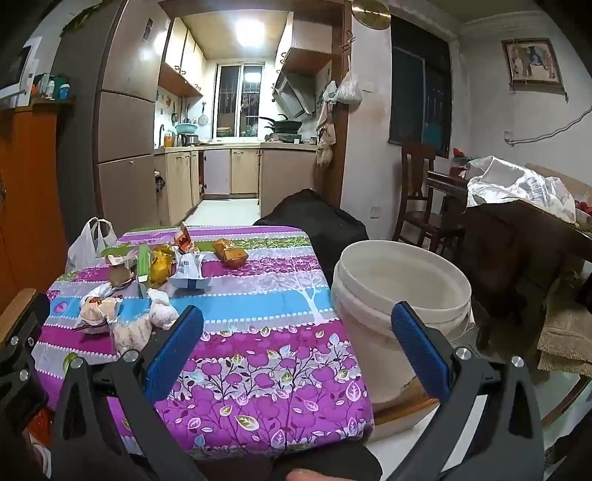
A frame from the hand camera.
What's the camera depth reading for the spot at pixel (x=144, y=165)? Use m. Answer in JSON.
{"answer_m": 1.06}

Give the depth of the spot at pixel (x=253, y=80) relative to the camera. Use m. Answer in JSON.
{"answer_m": 2.97}

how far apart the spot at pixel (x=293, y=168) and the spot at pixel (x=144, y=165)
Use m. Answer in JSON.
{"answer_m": 1.10}

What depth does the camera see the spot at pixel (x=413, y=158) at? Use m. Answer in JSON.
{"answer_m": 1.39}

